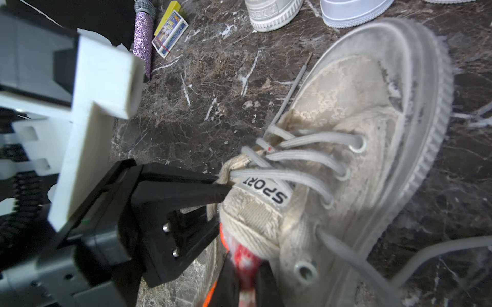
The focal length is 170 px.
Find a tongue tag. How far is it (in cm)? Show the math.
Position in the image: (262, 187)
Endpoints: (260, 197), (269, 179)
Size in pixels = sqrt((269 - 260)^2 + (197 - 179)^2) = 20 px
Real size ≈ 1.1 cm
Distance = focal length * real size / size in pixels = 170 * 1.1 / 20 = 9.4 cm
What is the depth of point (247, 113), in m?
0.243
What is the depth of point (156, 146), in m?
0.333
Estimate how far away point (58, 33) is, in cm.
6.9
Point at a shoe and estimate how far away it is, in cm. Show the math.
Position in the image: (270, 13)
Endpoints: (249, 15), (295, 15)
Size in pixels = 295 - 249 = 46 px
Real size ≈ 6.4 cm
Distance = focal length * real size / size in pixels = 170 * 6.4 / 46 = 23.7 cm
